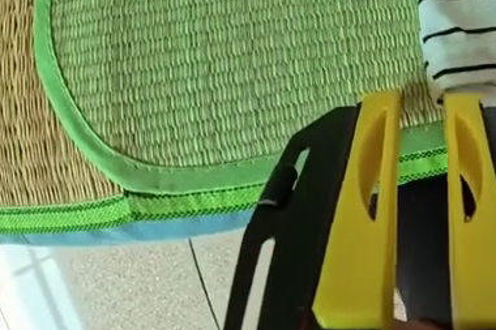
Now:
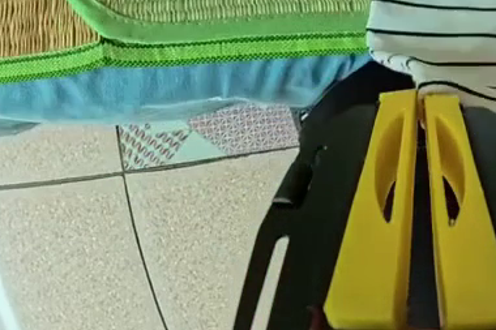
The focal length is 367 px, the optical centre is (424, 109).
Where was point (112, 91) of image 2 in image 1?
[152, 233]
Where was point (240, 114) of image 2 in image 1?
hidden
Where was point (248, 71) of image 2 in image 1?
hidden
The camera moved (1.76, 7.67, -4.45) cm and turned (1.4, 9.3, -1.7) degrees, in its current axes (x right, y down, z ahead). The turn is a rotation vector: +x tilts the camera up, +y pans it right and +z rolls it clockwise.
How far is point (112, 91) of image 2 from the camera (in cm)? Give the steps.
In image 1: (152, 233)
Lens distortion: too large to triangulate
Depth ≈ 17.7 cm
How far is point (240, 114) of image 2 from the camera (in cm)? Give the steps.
In image 1: hidden, so can't triangulate
Depth ≈ 67.3 cm
